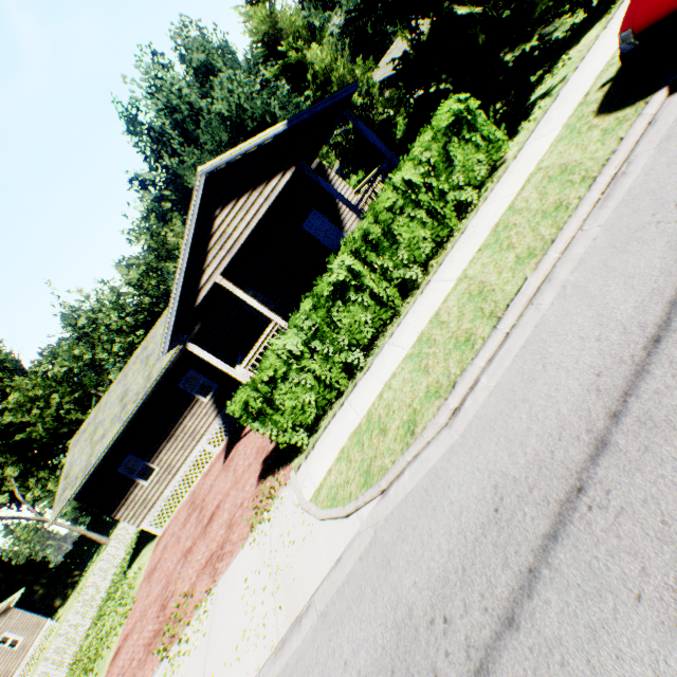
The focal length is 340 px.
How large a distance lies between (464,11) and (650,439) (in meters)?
9.99

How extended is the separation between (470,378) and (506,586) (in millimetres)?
2534

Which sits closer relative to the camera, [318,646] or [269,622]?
[318,646]

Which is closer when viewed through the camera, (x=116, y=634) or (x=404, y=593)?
(x=404, y=593)

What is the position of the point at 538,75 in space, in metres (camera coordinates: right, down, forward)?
(6.26, -8.21, 10.57)

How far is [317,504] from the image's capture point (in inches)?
247

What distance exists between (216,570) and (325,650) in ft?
18.5

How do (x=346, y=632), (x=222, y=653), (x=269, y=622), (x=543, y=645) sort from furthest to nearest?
(x=222, y=653) → (x=269, y=622) → (x=346, y=632) → (x=543, y=645)

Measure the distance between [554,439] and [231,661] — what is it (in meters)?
6.39

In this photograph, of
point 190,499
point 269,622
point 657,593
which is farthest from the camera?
point 190,499

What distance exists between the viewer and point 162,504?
1719 centimetres

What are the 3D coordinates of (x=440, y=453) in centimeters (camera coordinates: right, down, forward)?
(140, 157, 463)

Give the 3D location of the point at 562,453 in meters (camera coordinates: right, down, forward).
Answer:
(2.19, 1.12, 3.31)

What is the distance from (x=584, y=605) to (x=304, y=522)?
4827 mm

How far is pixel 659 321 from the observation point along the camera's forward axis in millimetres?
3293

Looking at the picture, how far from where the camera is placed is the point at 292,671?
4.48 meters

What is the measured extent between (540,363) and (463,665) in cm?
314

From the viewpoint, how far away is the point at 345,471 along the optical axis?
6.17 metres

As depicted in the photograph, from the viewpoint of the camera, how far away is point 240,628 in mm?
6039

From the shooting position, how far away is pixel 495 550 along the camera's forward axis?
3.27m

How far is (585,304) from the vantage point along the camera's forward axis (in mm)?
4133

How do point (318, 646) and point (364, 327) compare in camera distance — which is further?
point (364, 327)

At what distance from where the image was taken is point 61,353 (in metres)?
39.6
